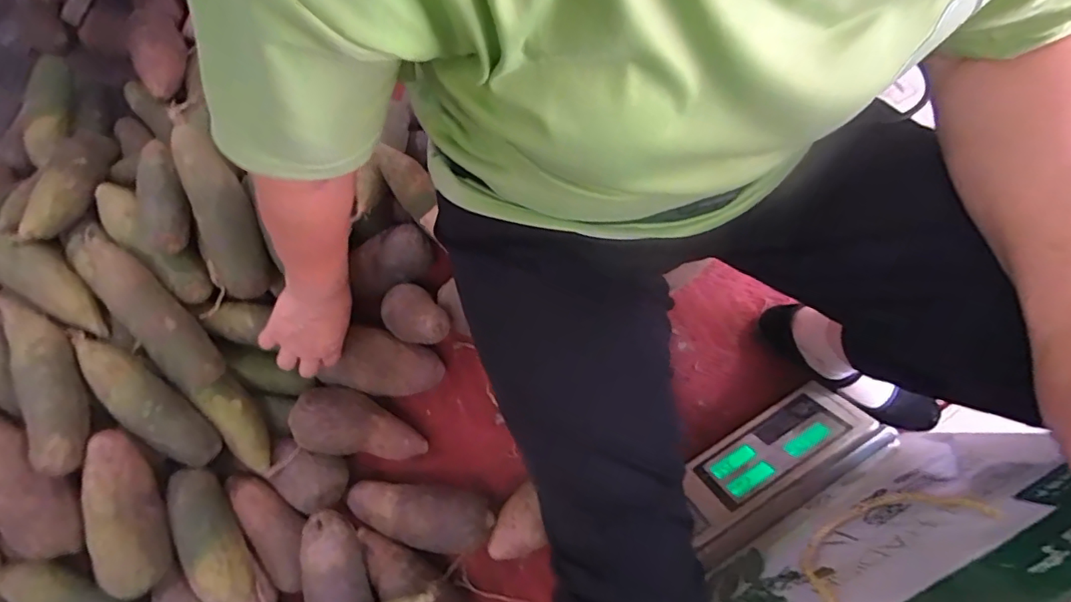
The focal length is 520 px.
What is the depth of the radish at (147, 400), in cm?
59.9
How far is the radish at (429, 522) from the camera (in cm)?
65.2
